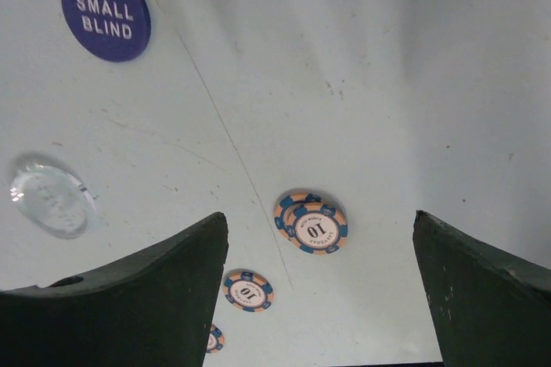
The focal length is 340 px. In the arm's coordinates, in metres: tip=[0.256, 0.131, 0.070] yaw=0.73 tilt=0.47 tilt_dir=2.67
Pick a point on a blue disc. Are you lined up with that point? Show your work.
Blue disc: pixel (107, 15)
Going straight down, the gripper lands at: (338, 166)
Error right in the picture ≈ -0.124 m
Error up in the picture ≈ 0.082 m
Picture right, in the arm's axes = (cos(yaw), sin(yaw)) = (cos(0.73), sin(0.73)) = (0.745, 0.667)
Picture up, in the arm's axes = (-sin(yaw), cos(yaw)) = (-0.667, 0.745)
Move = error right × picture right + error up × picture up = -0.124 × (0.745, 0.667) + 0.082 × (-0.667, 0.745) = (-0.147, -0.022) m
Goal = tip + move = (0.256, 0.131) + (-0.147, -0.022) = (0.109, 0.109) m
Length of the move = √((-0.147)² + (-0.022)²) = 0.149 m
Lined up (within 0.02 m)? 0.149 ≥ 0.02, so no
